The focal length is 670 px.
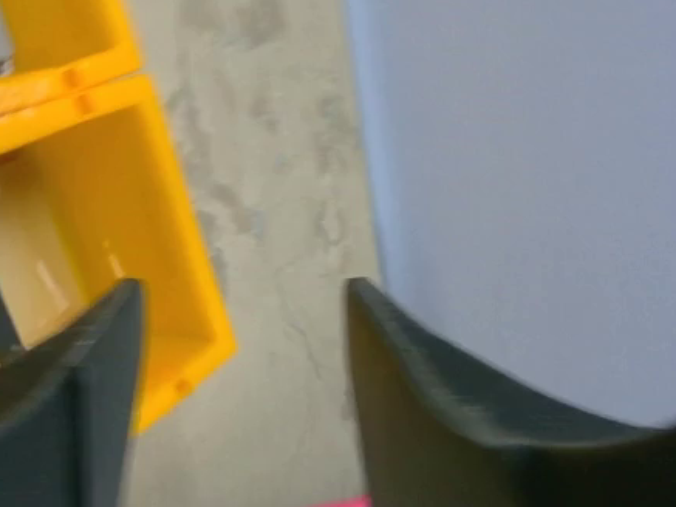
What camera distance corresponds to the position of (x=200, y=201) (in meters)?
0.372

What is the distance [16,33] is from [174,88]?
0.112 m

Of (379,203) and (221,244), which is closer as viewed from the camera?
(221,244)

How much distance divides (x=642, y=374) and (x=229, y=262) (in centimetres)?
29.0

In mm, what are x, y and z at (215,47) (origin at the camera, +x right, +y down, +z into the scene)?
(-73, -122, 386)

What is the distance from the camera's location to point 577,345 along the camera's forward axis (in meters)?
0.500

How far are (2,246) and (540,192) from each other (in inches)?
14.41

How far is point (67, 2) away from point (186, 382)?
14.9 centimetres

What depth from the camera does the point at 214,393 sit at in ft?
1.231

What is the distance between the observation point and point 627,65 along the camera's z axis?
17.68 inches

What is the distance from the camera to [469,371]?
9.5cm

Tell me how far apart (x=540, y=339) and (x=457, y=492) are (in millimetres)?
463

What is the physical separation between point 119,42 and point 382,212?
337 millimetres

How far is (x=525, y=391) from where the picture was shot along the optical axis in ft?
0.289

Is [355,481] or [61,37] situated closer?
[61,37]

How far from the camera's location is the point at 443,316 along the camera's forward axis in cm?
55.3

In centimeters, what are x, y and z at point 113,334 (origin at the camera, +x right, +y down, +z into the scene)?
(-3.7, 1.4, 10.9)

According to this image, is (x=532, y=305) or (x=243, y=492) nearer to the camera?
(x=243, y=492)

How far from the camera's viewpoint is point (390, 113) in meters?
0.543

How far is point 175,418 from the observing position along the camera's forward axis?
1.148ft

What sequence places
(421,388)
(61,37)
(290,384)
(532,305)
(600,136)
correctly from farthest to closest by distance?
(532,305) → (600,136) → (290,384) → (61,37) → (421,388)

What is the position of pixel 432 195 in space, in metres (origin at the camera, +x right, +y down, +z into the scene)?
(0.072, -0.046, 0.538)

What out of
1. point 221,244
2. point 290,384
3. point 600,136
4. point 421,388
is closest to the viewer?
point 421,388
